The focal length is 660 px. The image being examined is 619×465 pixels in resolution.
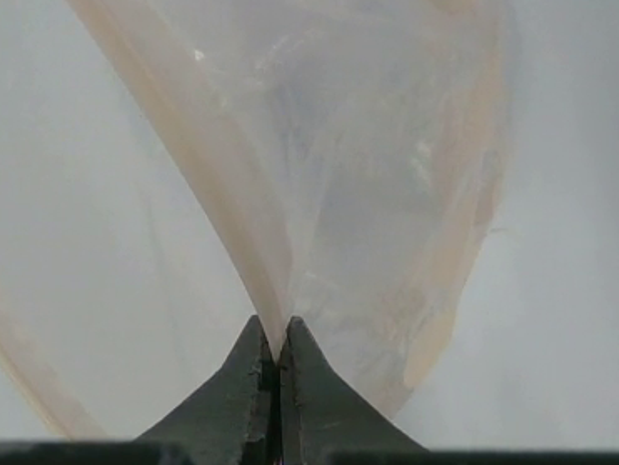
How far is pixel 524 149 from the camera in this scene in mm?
343

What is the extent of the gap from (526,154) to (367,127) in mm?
83

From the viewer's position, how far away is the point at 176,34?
0.375 metres

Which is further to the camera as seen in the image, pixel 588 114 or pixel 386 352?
pixel 386 352

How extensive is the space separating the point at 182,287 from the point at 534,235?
0.211 m

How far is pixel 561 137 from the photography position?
0.337 m

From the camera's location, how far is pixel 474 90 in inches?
13.50

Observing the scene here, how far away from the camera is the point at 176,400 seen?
434 mm

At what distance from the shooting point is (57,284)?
441 millimetres

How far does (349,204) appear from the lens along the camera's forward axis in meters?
0.364

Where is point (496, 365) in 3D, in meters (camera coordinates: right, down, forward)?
(0.104, 0.075, 0.374)

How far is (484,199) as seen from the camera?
0.354 m

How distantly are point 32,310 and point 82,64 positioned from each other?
0.578 feet

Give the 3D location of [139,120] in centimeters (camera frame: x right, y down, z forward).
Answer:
(-10.5, -6.9, 39.9)

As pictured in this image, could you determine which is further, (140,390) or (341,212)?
(140,390)

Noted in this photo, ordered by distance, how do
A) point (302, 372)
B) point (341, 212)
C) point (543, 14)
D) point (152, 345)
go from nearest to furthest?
1. point (302, 372)
2. point (543, 14)
3. point (341, 212)
4. point (152, 345)

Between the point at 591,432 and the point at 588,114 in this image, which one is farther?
the point at 591,432

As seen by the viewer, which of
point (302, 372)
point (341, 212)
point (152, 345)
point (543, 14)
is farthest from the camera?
point (152, 345)

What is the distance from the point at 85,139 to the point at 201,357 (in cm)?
15.8

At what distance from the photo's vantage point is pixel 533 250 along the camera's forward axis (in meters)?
0.353

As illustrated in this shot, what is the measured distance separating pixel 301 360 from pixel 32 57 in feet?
1.226

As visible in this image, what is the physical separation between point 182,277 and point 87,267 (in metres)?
0.071

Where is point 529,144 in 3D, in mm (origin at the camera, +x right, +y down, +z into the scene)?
(111, -45, 342)
